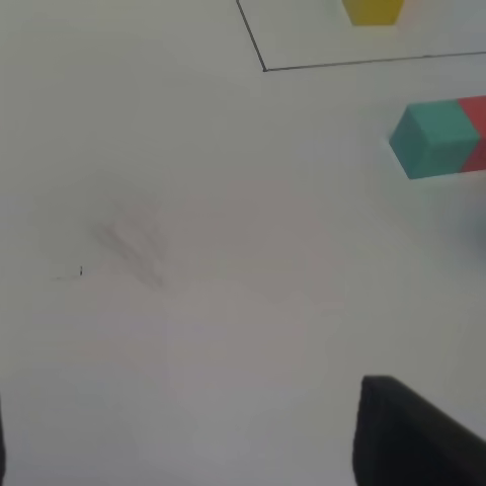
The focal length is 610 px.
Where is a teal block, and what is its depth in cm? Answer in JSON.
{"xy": [435, 137], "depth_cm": 44.7}
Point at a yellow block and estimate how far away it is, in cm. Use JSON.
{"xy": [386, 15], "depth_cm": 57.3}
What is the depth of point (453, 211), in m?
0.46
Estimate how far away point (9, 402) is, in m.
0.10
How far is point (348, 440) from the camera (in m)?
0.11
